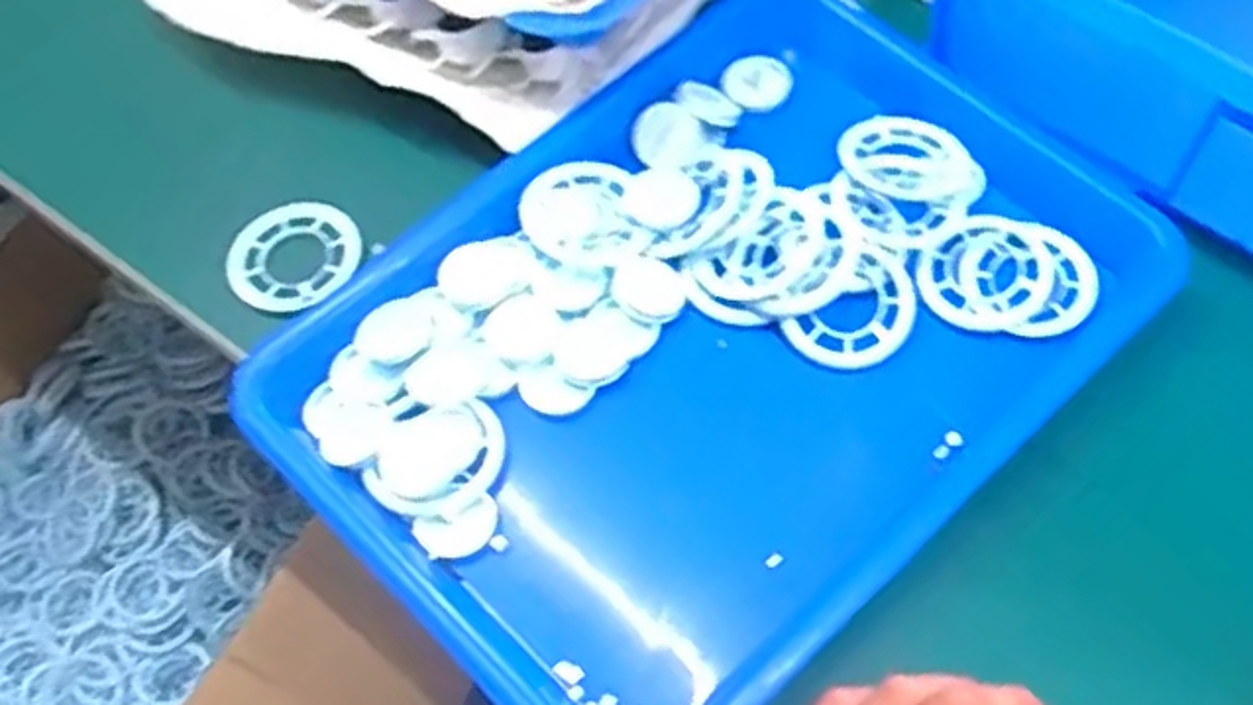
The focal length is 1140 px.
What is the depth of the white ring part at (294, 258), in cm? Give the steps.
Edges: (224, 256), (363, 256)
Actual size ≈ 6.3 cm
Apparent size = 363 − 224 = 139 px
Distance from the camera = focal length × actual size ÷ apparent size = 1140 × 6.3 ÷ 139 = 51.7 cm
